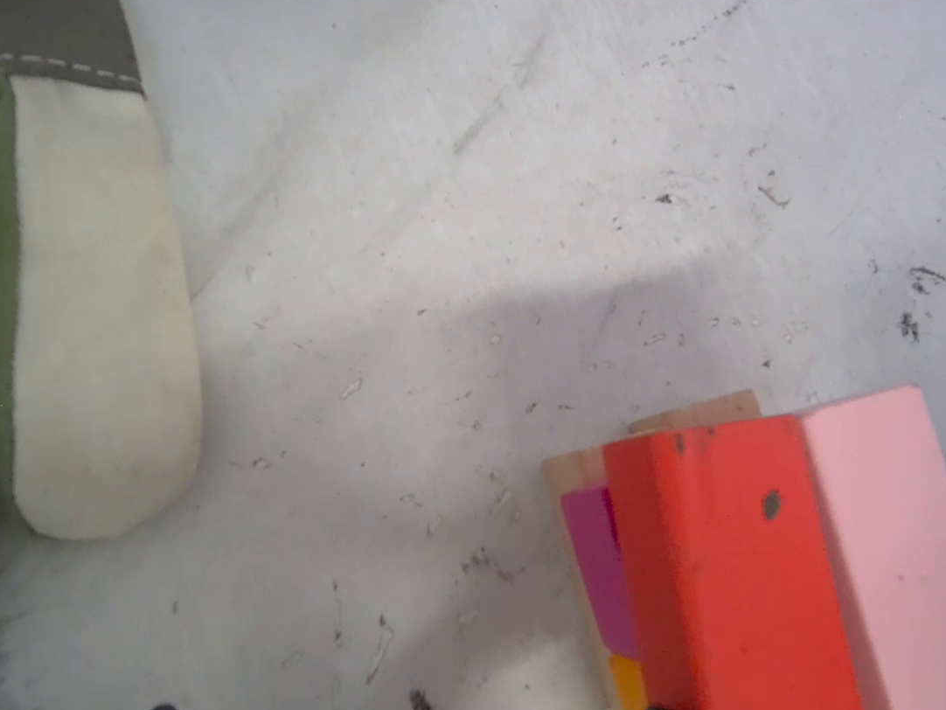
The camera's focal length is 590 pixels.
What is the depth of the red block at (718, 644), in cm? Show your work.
Actual size ≈ 3.1 cm
Opposite edges: (641, 662), (840, 617)
Size in pixels = √((840 - 641)² + (662 - 617)²) = 204 px
Distance from the camera = focal length · actual size / size in pixels = 590 · 3.1 / 204 = 9.0 cm
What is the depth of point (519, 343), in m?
0.139
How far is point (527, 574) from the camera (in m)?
0.129
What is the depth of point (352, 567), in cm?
11.9
